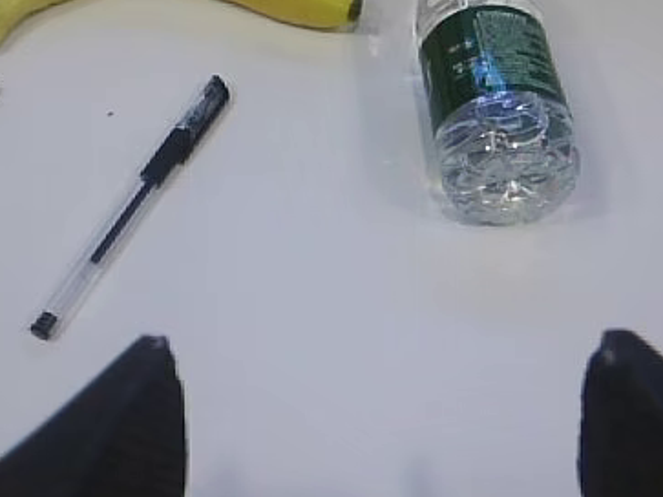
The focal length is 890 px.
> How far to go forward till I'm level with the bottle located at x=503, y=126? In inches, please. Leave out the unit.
9.2
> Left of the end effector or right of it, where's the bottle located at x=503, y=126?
right
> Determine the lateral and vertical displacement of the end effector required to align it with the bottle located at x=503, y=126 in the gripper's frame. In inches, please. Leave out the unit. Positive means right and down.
[2.2, 2.4]
